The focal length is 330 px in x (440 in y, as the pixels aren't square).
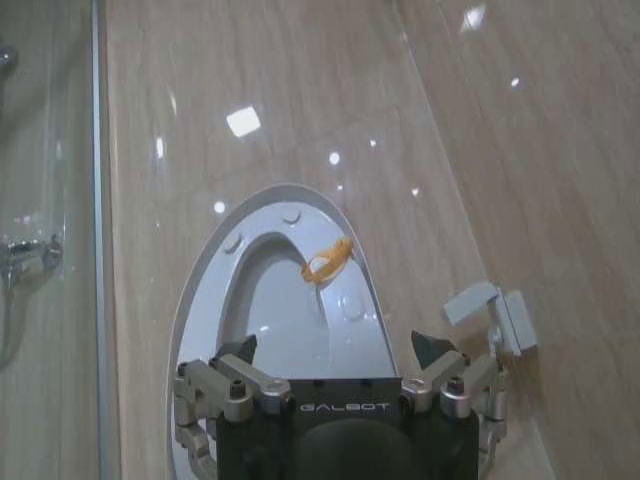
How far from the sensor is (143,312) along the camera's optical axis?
3.170ft

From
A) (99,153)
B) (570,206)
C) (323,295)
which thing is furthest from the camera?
(99,153)

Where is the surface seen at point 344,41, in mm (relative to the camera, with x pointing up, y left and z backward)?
(506, -68, -1062)

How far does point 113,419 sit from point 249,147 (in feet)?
2.32

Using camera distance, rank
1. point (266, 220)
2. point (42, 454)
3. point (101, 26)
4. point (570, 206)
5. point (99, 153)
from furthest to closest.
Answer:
point (101, 26)
point (99, 153)
point (42, 454)
point (266, 220)
point (570, 206)

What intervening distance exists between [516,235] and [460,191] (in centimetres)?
27.5

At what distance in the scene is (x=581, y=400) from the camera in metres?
0.47

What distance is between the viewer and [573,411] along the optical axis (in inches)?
19.54

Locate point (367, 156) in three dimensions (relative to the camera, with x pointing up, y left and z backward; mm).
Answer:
(196, -127, -946)

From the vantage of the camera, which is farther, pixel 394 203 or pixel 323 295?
pixel 394 203

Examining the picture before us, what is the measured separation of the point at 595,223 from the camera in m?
0.36

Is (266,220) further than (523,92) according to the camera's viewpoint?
Yes

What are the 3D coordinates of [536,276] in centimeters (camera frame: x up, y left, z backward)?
(-3.8, -34.8, -52.5)

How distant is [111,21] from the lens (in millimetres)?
1307

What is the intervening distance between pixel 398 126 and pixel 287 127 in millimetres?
346

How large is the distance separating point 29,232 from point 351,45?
1.19 m

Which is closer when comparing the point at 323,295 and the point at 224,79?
the point at 323,295

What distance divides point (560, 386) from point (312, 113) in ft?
2.68

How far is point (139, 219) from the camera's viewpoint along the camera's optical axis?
105.8cm

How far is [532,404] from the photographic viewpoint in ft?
2.13

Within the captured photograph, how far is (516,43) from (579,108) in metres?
0.13

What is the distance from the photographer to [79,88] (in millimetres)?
1206

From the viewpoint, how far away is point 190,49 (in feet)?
3.90
